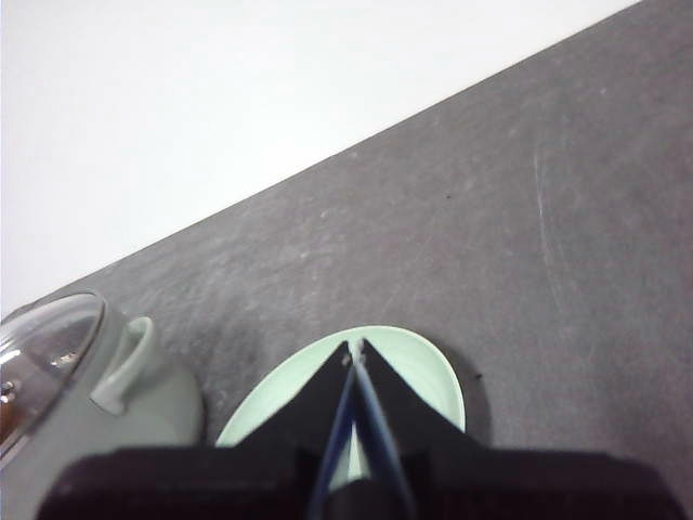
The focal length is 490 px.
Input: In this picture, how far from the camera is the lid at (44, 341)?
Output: Looks like 46.4 cm.
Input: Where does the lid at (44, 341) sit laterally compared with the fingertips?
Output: Probably 29.3 cm to the left.
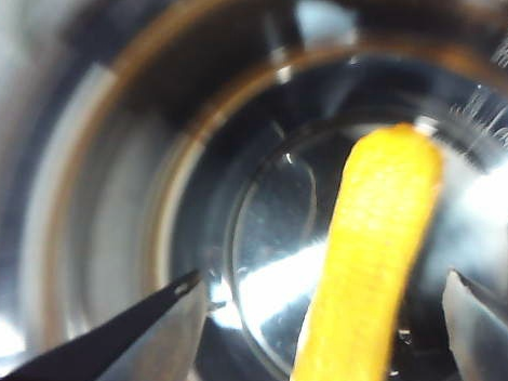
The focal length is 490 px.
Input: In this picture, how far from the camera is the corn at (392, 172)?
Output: Looks like 17.4 cm.
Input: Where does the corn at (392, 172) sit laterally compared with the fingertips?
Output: Probably 2.4 cm to the right.
